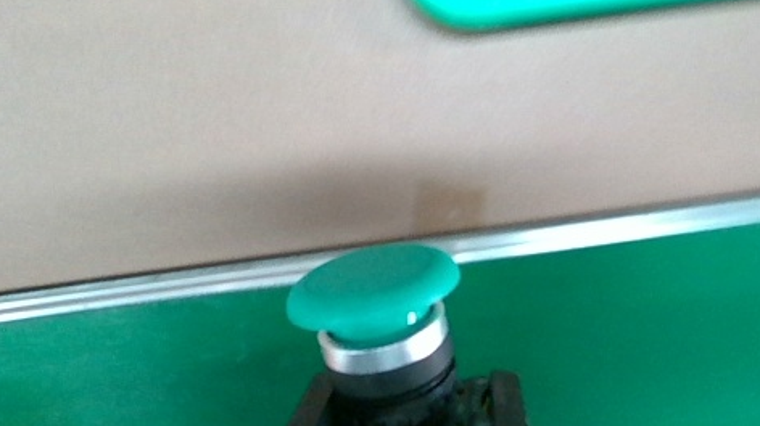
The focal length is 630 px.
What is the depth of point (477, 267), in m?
0.196
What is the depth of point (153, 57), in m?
0.250
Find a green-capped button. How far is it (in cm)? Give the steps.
Position in the image: (367, 296)
Edges: (287, 311), (458, 282)
Size in the image = sqrt((458 - 287)**2 + (311 - 282)**2) = 173 px
Real size ~ 3.8 cm
Distance from the camera = focal length * real size / size in the image = 630 * 3.8 / 173 = 13.8 cm
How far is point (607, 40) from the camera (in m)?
0.256
